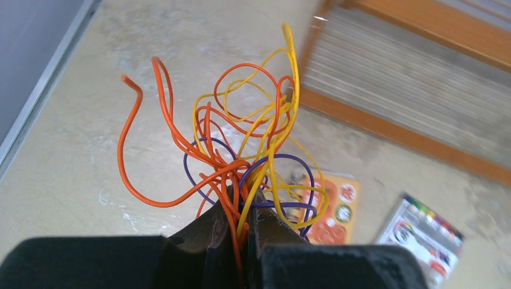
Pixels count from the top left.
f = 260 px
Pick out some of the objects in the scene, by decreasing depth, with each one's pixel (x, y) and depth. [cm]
orange sticker sheet: [336, 226]; 31.3 cm
wooden frame rack: [445, 24]; 17.6 cm

